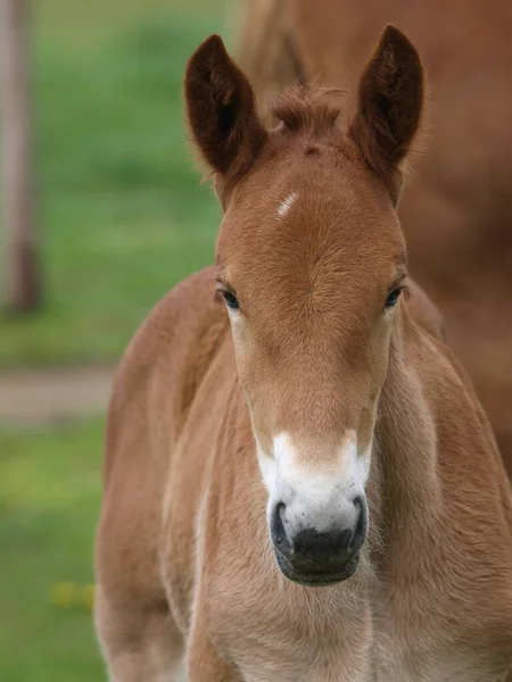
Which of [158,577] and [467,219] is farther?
[467,219]

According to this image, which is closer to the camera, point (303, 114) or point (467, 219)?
point (303, 114)

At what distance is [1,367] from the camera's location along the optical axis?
84.2ft

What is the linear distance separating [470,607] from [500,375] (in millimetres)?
5687

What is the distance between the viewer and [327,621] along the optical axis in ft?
23.6

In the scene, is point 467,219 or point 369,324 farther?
point 467,219

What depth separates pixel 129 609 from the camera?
9.91 m

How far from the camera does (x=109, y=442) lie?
10.5 meters

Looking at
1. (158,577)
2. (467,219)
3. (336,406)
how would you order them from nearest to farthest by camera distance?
(336,406), (158,577), (467,219)

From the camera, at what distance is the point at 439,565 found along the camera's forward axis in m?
7.24

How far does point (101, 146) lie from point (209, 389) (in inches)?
1356

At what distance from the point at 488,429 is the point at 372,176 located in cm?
138

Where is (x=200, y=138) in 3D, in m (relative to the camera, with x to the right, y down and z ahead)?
(-0.14, -0.50, 7.11)

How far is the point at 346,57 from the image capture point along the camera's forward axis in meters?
13.3

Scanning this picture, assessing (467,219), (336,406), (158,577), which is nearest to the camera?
(336,406)

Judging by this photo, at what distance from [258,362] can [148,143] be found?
36.6 metres

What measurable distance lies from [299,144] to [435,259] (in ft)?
19.7

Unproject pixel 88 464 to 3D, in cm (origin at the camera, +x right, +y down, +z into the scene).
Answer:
(-124, 91, 2127)

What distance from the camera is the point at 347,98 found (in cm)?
721

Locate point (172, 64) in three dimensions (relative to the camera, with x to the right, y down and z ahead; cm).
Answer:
(-143, -473, 4912)

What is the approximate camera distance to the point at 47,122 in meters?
45.4

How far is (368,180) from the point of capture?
6852 mm

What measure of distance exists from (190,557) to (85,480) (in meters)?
12.0
